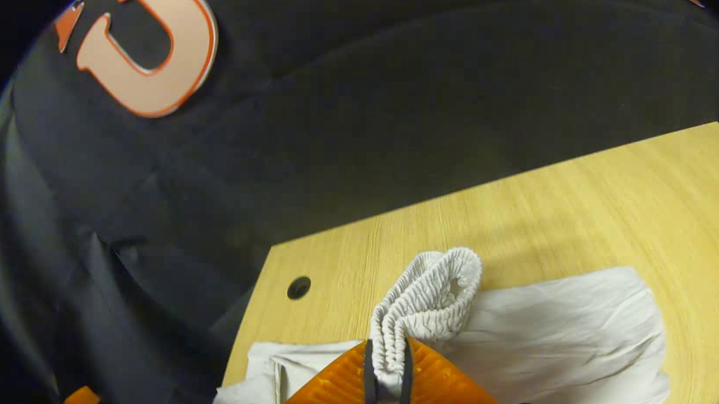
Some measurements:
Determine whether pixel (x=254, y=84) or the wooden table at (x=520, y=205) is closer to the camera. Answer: pixel (x=254, y=84)
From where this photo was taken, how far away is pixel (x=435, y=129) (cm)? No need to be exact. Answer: 42 cm
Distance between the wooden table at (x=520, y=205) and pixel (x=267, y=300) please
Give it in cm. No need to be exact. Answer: 58 cm
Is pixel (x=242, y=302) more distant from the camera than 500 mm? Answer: yes
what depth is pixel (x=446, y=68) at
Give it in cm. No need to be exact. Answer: 33 cm
